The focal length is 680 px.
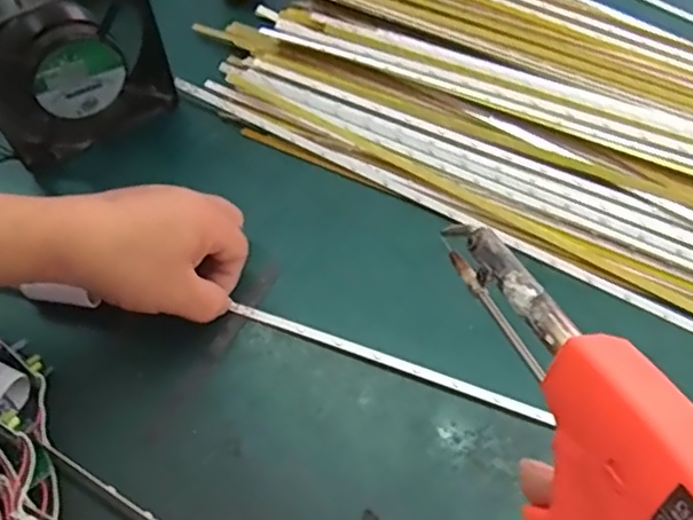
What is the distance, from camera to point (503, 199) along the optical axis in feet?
1.519

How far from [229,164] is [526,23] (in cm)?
23.7

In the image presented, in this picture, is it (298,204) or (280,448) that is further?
(298,204)

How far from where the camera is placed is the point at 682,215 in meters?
0.438

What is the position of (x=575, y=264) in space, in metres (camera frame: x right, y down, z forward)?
(0.150, 0.003, 0.445)

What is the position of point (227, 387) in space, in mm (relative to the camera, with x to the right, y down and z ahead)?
(-72, 77, 405)

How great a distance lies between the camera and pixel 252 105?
511 millimetres

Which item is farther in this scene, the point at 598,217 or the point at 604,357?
the point at 598,217

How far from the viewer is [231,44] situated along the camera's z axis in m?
0.528

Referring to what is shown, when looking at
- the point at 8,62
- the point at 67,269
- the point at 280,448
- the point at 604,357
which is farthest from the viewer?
the point at 8,62

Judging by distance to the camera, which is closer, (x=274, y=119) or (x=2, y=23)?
(x=2, y=23)

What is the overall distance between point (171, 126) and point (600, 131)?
309 millimetres

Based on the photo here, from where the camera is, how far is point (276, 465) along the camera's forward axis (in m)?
0.378

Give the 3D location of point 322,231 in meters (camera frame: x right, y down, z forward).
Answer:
(-0.016, -0.019, 0.465)

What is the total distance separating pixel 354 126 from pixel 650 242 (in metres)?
0.215

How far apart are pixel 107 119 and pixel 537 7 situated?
0.323 meters

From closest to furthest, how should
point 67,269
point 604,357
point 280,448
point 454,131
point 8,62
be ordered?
point 604,357 → point 67,269 → point 280,448 → point 8,62 → point 454,131

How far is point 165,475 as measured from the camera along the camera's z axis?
1.228ft

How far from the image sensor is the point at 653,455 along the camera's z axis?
0.180 metres

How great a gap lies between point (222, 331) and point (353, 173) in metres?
0.145

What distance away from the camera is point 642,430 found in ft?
0.608

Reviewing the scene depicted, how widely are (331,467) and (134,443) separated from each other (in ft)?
0.377

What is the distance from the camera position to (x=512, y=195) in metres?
0.463
